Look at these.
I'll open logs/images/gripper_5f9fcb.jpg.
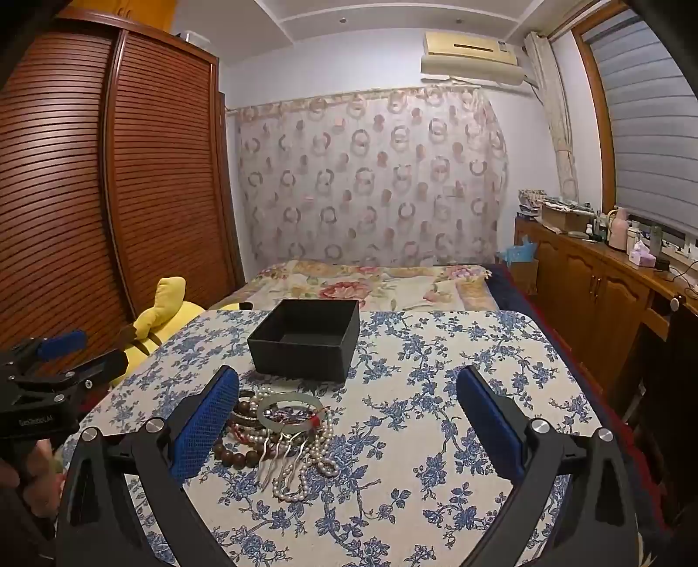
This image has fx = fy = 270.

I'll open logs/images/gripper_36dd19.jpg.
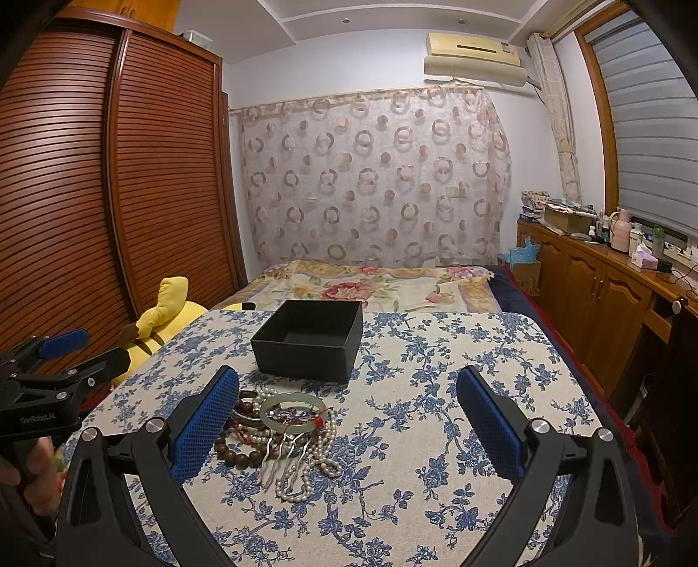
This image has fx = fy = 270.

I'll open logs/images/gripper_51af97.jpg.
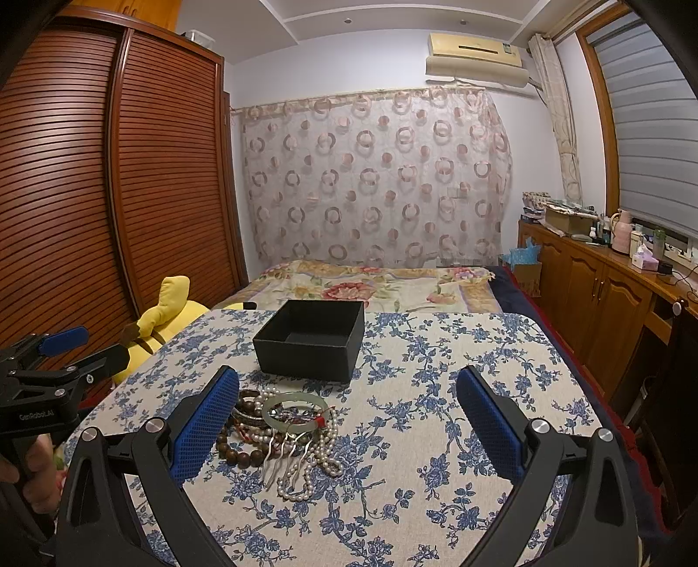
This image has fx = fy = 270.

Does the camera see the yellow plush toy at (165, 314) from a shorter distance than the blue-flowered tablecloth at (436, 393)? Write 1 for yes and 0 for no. 0
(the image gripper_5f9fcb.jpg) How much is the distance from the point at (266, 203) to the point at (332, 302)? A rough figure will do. 209 cm
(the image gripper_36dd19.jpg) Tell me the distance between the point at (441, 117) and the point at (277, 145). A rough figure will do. 140 cm
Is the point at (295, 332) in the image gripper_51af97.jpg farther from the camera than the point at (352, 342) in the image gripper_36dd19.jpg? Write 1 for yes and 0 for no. 1
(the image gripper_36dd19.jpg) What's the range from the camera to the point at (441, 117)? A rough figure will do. 172 cm
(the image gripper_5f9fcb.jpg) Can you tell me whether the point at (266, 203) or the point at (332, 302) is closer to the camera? the point at (332, 302)
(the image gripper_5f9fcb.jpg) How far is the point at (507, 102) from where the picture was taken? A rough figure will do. 153 cm
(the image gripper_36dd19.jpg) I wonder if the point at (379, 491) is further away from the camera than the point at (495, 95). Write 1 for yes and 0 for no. 0
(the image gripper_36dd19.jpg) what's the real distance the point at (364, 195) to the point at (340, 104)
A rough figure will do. 83 cm
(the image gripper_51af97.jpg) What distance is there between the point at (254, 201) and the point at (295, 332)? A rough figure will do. 215 cm
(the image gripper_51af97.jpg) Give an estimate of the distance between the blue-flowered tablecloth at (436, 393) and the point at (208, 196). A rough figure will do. 134 cm
